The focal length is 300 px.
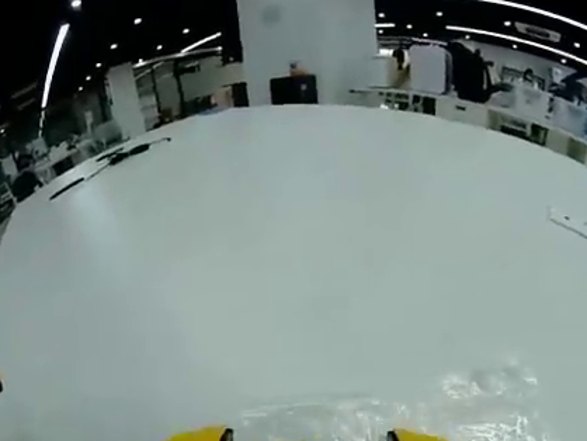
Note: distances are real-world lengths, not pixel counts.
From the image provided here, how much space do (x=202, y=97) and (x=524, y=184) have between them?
19.568 ft

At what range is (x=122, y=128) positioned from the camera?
4.845 metres

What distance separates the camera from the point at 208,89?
17.309 ft

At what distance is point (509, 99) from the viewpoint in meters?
1.629

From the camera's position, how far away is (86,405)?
0.410 feet

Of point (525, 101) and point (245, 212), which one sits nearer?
point (245, 212)

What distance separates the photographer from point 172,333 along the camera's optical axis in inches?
6.90

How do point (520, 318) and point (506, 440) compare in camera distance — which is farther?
point (520, 318)

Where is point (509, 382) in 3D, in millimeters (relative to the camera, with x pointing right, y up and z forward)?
(118, -81, 111)

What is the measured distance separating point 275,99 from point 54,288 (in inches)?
95.96

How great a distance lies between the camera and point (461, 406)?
4.24 inches

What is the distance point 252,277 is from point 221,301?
0.031 meters

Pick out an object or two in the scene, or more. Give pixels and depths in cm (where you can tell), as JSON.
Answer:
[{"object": "white table", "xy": [320, 239], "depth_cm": 25.3}, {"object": "white pillar", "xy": [306, 20]}, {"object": "dark cable", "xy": [103, 156]}]

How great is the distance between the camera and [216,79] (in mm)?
5172

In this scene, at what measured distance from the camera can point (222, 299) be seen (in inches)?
7.83

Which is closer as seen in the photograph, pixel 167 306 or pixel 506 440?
pixel 506 440

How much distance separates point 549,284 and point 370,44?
3020mm

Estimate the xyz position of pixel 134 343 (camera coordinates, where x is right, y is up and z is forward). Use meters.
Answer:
(-0.111, -0.078, 0.169)
